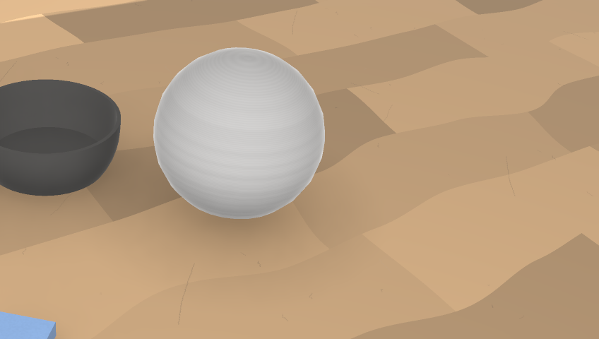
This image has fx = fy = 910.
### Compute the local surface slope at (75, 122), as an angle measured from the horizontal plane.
68°

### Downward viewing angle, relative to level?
34°

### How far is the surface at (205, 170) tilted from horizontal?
89°

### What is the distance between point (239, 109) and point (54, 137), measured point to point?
11 centimeters

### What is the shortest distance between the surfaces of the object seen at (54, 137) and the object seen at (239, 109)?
2 centimeters

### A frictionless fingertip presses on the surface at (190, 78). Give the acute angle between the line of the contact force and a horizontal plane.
54°

